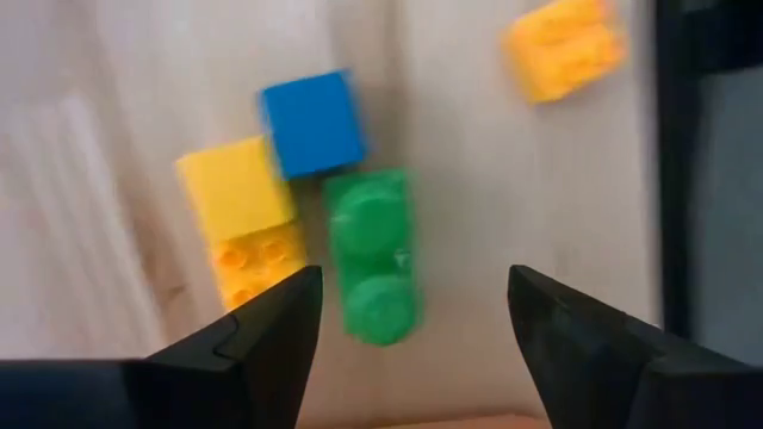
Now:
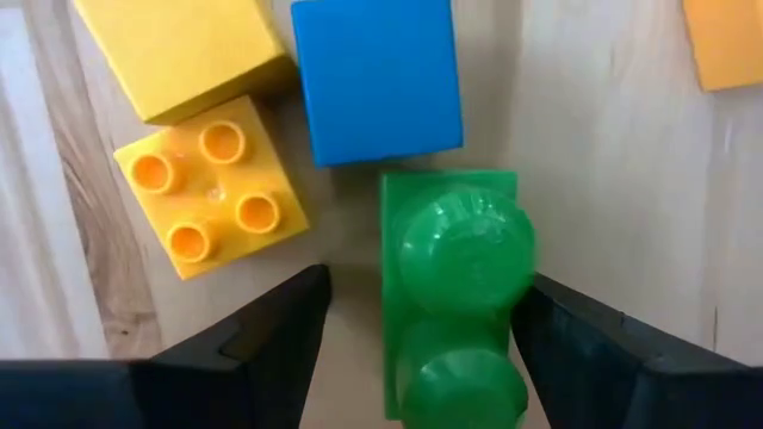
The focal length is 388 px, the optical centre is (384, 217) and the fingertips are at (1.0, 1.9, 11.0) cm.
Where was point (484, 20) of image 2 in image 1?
[381, 75]
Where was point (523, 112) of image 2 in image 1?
[414, 128]
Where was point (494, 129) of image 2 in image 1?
[397, 140]
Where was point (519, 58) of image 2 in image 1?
[407, 95]
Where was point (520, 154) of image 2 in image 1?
[416, 154]
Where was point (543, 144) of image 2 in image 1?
[429, 147]
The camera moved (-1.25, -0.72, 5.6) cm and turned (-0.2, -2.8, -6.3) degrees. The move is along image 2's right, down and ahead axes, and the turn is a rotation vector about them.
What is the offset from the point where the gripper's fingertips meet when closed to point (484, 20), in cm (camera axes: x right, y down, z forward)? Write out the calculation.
In image 1: (381, 75)
Lens distortion: small
Without the rotation = (381, 75) rotated by (0.2, 2.8, 6.3) degrees = (416, 75)
Disparity in x = 416 - 484 = -68 px
Pixels from centre = 416 - 384 = 32 px
Depth = (focal length * move right - pixels from centre * move ahead) / disparity = (388 * (-1.25) - 32 * 5.6) / (-68) = (-485 - 179.2) / (-68) = -664.2 / (-68) = 9.8 cm
Right of the camera = (x - centre x) * depth / focal length = (484 - 384) * 9.8 / 388 = 2.5 cm
Down from the camera = (y - centre y) * depth / focal length = (20 - 217) * 9.8 / 388 = -5.0 cm
From the fingertips = (right, down, depth) - fingertips = (2.5, -5.0, 9.8) - (1.0, 1.9, 11.0) = (1.5, -6.9, -1.2) cm
Would closing now pinch that exact spot? no
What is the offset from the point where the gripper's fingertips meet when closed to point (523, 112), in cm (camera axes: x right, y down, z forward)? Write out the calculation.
In image 1: (414, 128)
Lens distortion: small
Without the rotation = (414, 128) rotated by (0.2, 2.8, 6.3) degrees = (443, 131)
Disparity in x = 443 - 523 = -80 px
Pixels from centre = 443 - 384 = 59 px
Depth = (focal length * move right - pixels from centre * move ahead) / disparity = (388 * (-1.25) - 59 * 5.6) / (-80) = (-485 - 330.4) / (-80) = -815.4 / (-80) = 10.2 cm
Right of the camera = (x - centre x) * depth / focal length = (523 - 384) * 10.2 / 388 = 3.7 cm
Down from the camera = (y - centre y) * depth / focal length = (112 - 217) * 10.2 / 388 = -2.8 cm
From the fingertips = (right, down, depth) - fingertips = (3.7, -2.8, 10.2) - (1.0, 1.9, 11.0) = (2.7, -4.7, -0.8) cm
Would closing now pinch that exact spot? no
